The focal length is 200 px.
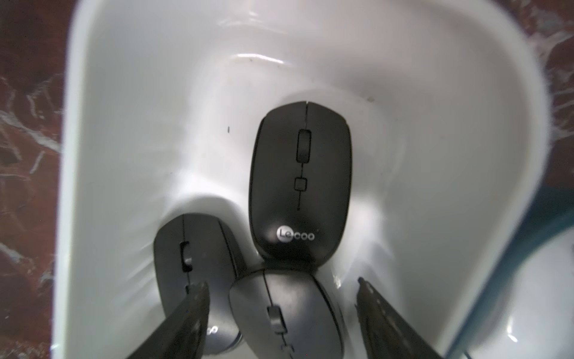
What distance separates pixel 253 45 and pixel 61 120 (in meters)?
0.152

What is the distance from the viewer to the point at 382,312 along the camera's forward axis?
74mm

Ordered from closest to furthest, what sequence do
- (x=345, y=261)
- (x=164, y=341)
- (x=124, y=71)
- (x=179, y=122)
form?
1. (x=164, y=341)
2. (x=124, y=71)
3. (x=179, y=122)
4. (x=345, y=261)

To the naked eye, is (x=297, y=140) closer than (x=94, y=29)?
No

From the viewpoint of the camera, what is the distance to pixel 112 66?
0.081 meters

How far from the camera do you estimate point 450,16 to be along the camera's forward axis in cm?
6.4

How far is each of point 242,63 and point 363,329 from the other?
0.144 metres

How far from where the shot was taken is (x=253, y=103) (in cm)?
12.9

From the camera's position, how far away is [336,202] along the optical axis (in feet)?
0.376

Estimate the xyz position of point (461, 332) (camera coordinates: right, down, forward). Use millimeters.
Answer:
(68, 55, 76)

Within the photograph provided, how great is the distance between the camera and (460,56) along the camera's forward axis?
70 mm

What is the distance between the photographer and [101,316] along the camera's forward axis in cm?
11.6

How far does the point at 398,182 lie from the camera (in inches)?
4.60

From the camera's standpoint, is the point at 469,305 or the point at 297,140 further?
the point at 297,140

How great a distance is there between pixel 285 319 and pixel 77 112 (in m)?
0.125

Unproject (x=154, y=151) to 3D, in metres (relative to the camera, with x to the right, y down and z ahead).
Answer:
(-0.074, -0.014, 0.116)

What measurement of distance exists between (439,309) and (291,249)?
0.223ft

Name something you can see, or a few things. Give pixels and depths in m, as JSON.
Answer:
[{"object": "black mouse", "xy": [285, 314], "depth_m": 0.104}, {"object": "white tray", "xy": [124, 93], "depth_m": 0.089}]
